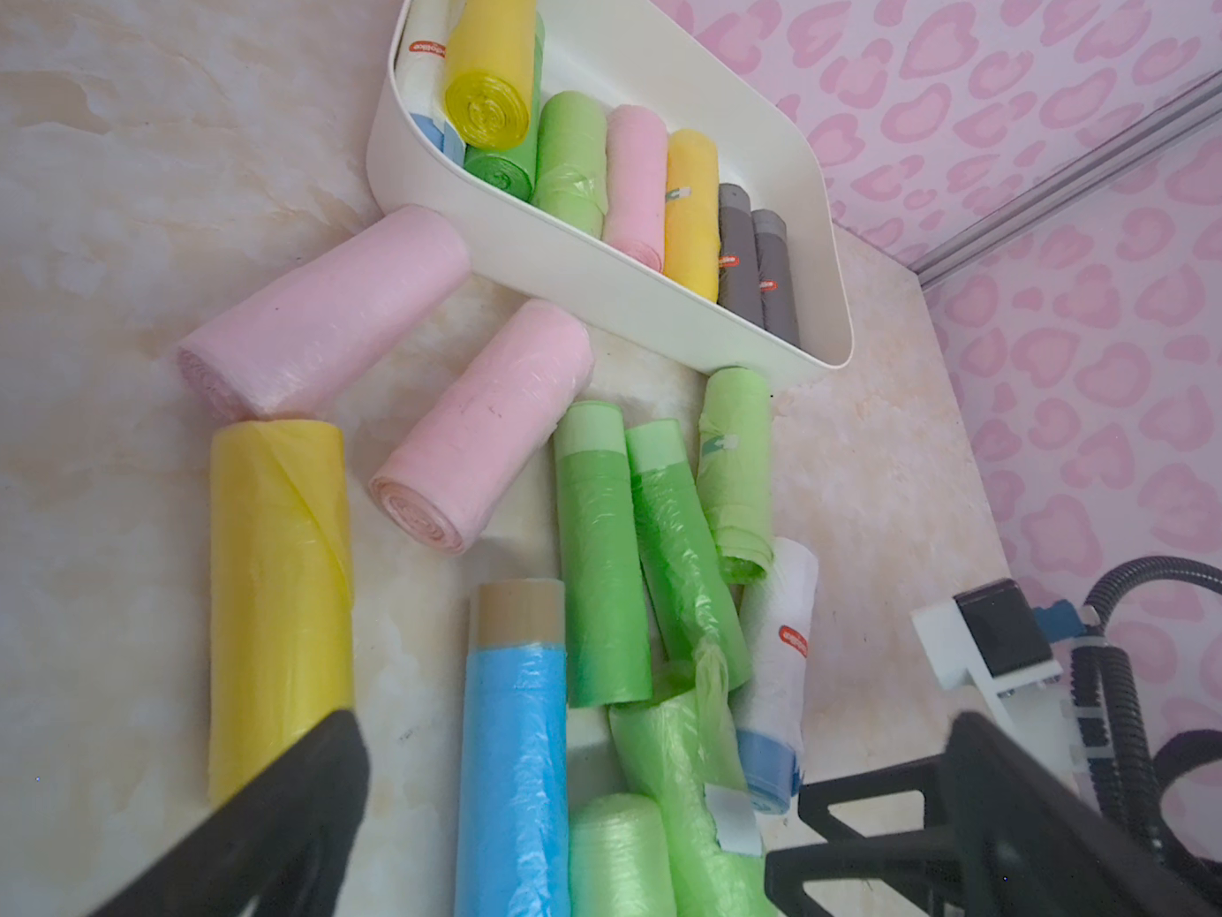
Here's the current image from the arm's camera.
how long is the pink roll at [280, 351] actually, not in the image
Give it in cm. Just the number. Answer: 12.9
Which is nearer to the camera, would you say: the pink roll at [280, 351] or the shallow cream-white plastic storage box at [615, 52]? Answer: pink roll
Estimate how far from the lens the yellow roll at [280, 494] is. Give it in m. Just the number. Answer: 0.214
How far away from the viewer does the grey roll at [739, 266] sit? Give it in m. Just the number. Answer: 0.471
